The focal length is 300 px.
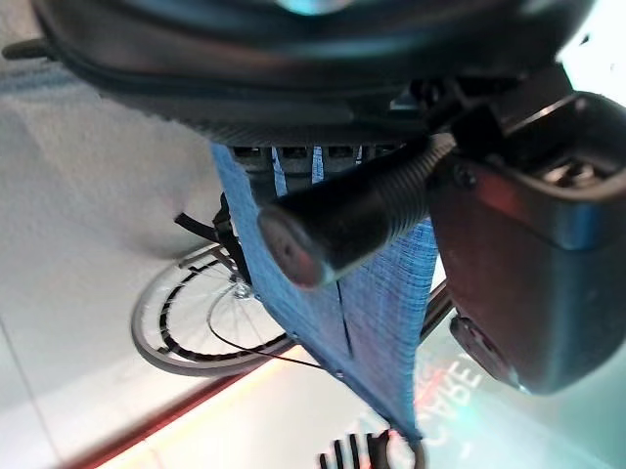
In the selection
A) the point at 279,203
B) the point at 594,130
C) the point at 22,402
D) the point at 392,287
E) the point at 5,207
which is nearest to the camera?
the point at 594,130

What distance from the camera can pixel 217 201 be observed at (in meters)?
0.882

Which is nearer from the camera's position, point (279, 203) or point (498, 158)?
point (498, 158)

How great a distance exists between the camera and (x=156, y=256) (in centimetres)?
80.4

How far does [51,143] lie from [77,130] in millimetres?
54

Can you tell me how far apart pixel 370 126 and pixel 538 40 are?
0.106 ft

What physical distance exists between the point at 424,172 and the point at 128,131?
0.789m

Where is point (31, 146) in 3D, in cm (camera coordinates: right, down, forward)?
(-57.0, -18.6, 56.5)

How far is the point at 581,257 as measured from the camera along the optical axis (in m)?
0.046

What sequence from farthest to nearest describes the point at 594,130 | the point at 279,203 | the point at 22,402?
the point at 22,402 > the point at 279,203 > the point at 594,130

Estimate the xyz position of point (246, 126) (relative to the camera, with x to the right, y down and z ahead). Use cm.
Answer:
(-1.7, -2.5, 6.5)

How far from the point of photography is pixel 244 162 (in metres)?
0.110

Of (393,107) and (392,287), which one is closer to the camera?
(393,107)

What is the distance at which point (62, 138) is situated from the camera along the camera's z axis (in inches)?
23.42

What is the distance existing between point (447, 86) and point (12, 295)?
0.903 metres

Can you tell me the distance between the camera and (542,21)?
4.3 centimetres

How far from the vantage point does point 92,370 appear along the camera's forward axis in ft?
2.579

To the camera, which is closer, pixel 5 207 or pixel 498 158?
pixel 498 158

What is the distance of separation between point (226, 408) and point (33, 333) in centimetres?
74.8

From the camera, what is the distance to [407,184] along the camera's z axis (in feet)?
0.286

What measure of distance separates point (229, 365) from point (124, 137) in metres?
0.559

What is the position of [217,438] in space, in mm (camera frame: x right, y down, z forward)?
(-404, 727, 1091)

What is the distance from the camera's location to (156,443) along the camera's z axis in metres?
1.016
